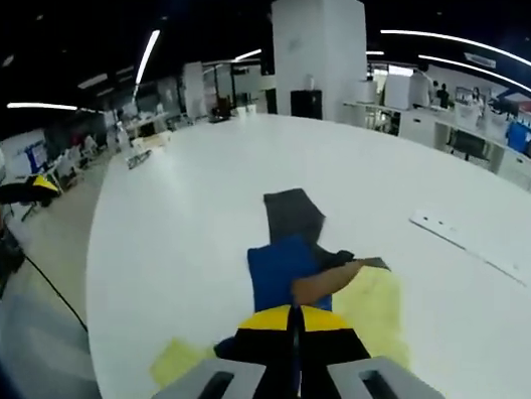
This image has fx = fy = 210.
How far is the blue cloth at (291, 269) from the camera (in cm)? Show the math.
Real size: about 9.2 cm
Opposite edges: (251, 278), (317, 265)
Size in pixels = sqrt((317 - 251)^2 + (278 - 265)^2) = 67 px
Depth = focal length * real size / size in pixels = 210 * 9.2 / 67 = 28.8 cm
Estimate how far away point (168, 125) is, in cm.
484.0
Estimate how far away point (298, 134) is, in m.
0.877
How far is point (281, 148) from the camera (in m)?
0.725
